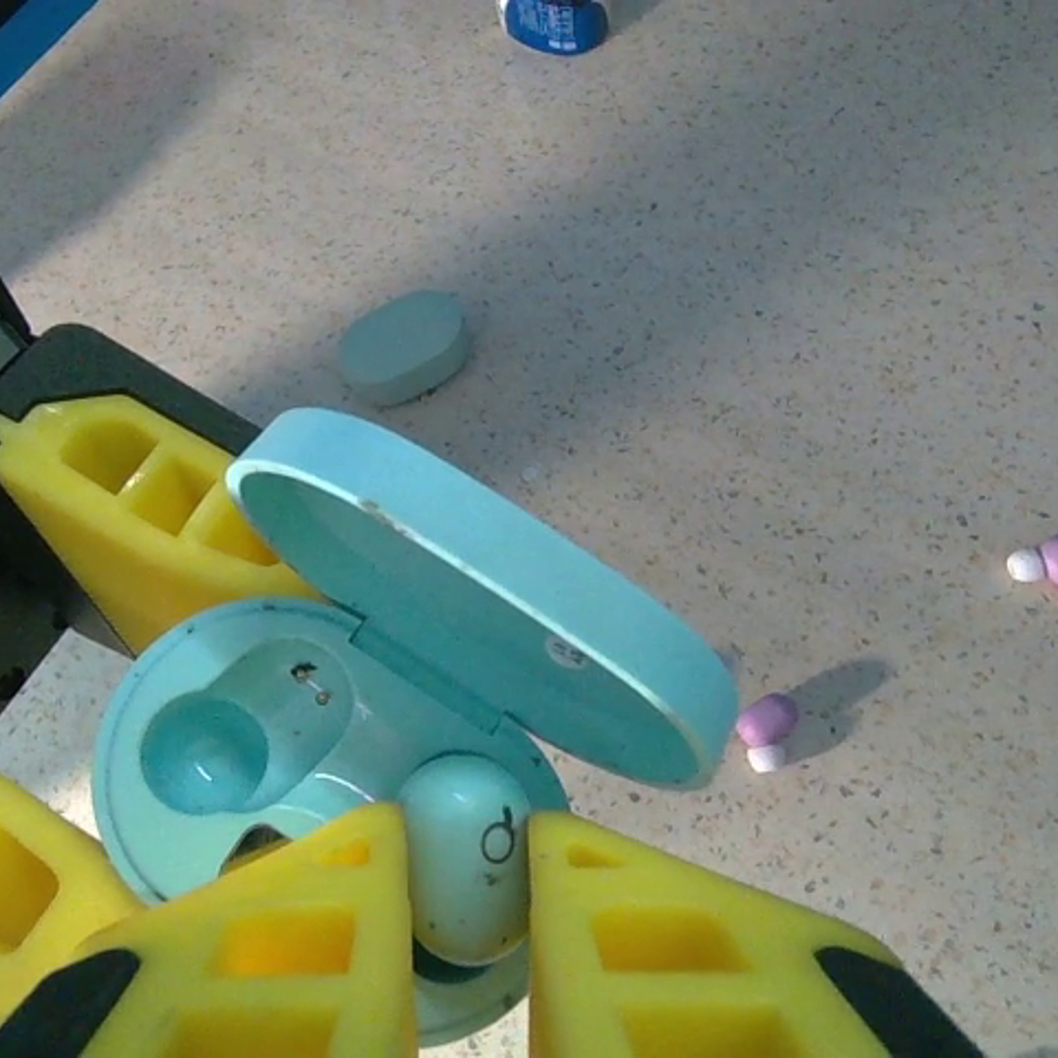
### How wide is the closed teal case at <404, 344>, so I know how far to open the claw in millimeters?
The closed teal case at <404, 344> measures 60 mm across.

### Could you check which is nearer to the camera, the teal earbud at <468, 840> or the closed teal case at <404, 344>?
Comparing the teal earbud at <468, 840> with the closed teal case at <404, 344>, the nearer to the camera is the teal earbud.

